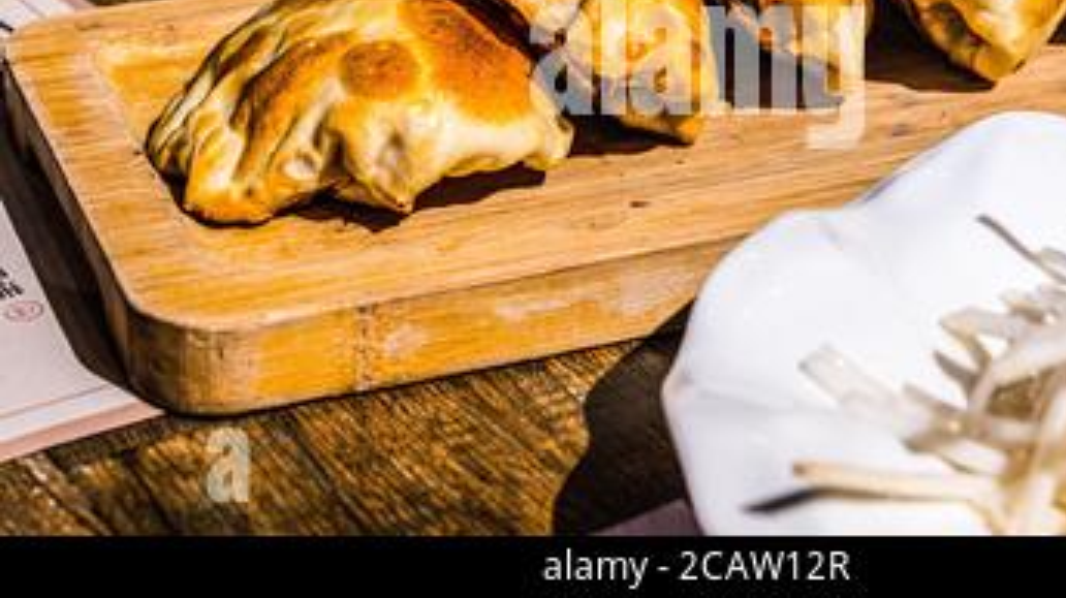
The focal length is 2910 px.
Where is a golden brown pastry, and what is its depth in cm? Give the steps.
Position in the image: (351, 103)
Endpoints: (150, 134), (531, 79)
Size in pixels = √((531 - 150)² + (134 - 79)²) = 385 px
Real size ≈ 10.7 cm
Depth = focal length × real size / size in pixels = 2910 × 10.7 / 385 = 80.9 cm
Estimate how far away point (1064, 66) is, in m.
0.927
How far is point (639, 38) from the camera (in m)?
0.827
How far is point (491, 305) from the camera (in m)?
0.786
